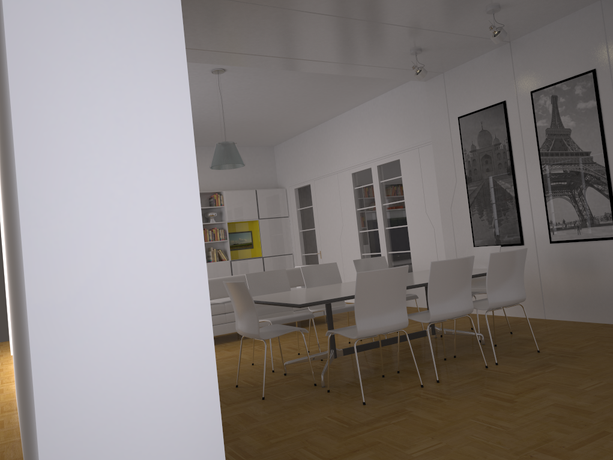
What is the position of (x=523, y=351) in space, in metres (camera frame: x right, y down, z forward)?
(1.96, 1.09, 4.83)

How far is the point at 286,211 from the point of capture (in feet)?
38.9

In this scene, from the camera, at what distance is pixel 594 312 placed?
573cm

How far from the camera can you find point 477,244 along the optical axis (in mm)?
7031

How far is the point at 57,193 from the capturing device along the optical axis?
1172 mm

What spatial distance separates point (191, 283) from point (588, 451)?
7.68ft

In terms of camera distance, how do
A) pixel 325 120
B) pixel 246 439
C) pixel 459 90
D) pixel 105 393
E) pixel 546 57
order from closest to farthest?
1. pixel 105 393
2. pixel 246 439
3. pixel 546 57
4. pixel 459 90
5. pixel 325 120

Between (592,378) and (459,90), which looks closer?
(592,378)

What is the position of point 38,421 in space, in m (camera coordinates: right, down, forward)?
(-0.56, 0.40, 1.12)

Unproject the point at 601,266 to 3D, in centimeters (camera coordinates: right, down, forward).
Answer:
(311, 38, 562)

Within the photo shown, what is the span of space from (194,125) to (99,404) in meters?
8.72

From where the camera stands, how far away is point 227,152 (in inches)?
259

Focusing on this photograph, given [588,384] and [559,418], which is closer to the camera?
[559,418]

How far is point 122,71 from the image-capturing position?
4.14ft

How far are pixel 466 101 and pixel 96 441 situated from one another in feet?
22.1

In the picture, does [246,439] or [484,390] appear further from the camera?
[484,390]

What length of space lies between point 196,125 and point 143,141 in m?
8.56

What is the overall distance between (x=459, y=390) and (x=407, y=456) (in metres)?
1.18

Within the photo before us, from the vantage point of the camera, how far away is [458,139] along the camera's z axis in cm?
718

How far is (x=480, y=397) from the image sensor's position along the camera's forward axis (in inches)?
143

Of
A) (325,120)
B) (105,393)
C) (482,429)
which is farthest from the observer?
(325,120)

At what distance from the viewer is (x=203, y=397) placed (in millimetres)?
1300

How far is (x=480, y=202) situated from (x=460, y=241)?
25.6 inches
